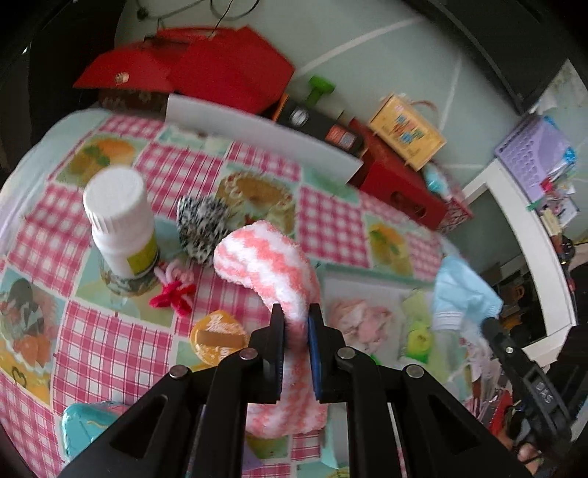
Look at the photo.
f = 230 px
1. From this vantage point, how far off is the point at 185,79?
0.279 m
2. Camera-to-pink-and-white fuzzy sock located at 265,265 range?
0.120 m
3. How much greater is the camera distance to the point at 183,227 than to the point at 131,334?
0.055 m
4. Judge whether the point at 254,220 lies more than 0.49 m away from the camera.
no
5. What depth does the camera see the point at 461,388 at?
0.266 m
6. Judging from the image, how far is the point at 227,300 from the pink-and-white fuzzy sock located at 265,265?
0.116 m
7. Compute the depth of the point at 186,194 in camera coordinates.
0.252 m
